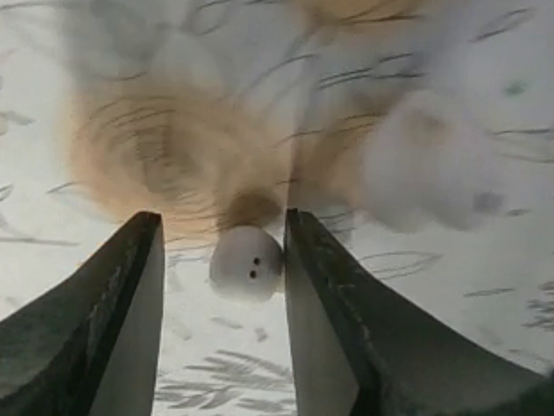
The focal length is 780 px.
Using depth, how far is the surface at (461,329) from the surface at (235,90)? Tell me briefly.
=> Around 8.2 centimetres.
From the camera, how far is the surface at (198,223)? Tell me briefly.
=> It's about 16.1 centimetres away.
How far off is the surface at (461,329) from whoever took this picture? Tell me briefly.
=> Looks like 18.0 centimetres.
